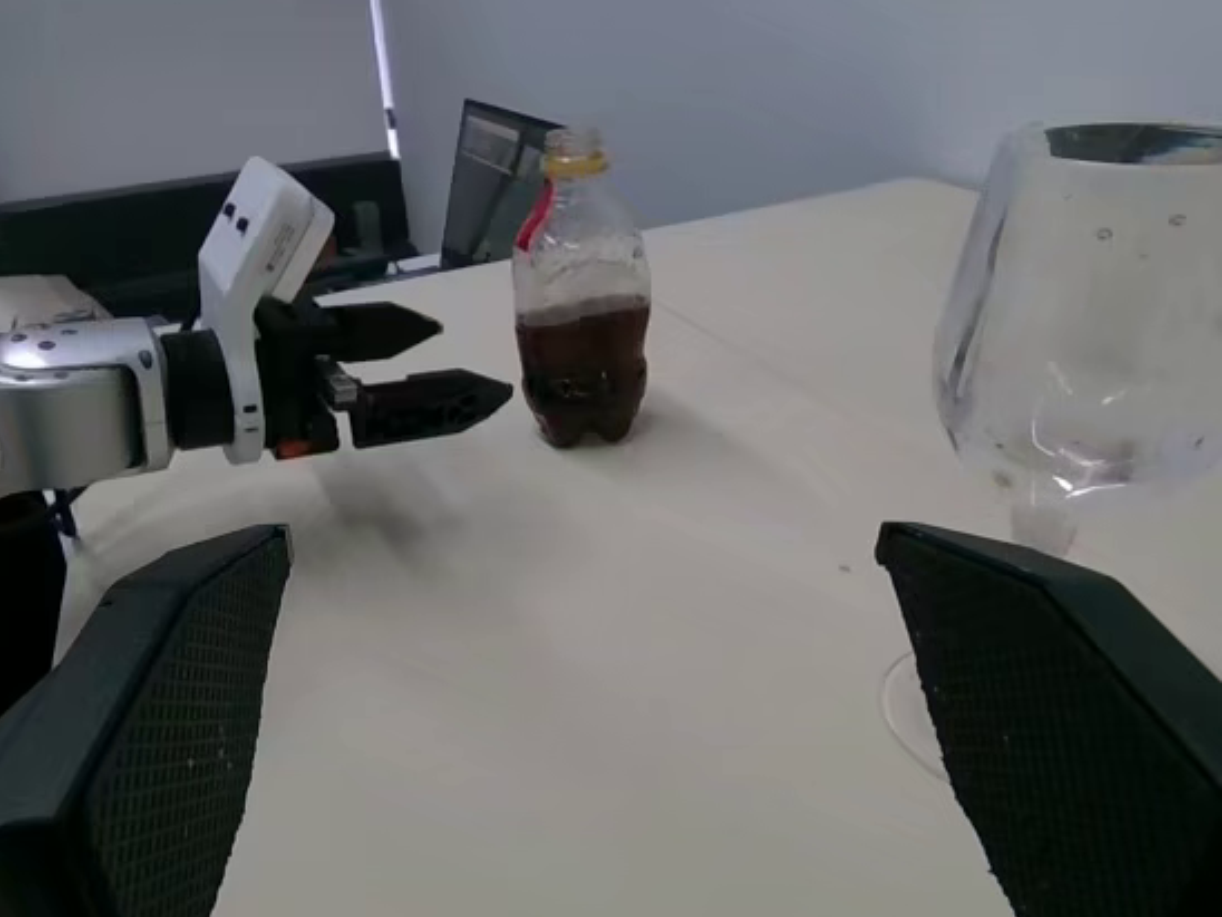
The bottle width? Don't use digits. six centimetres
Find the depth of the bottle. Don't use digits. forty centimetres
Report the longest visible dimension of the bottle. Don't use digits. fifteen centimetres
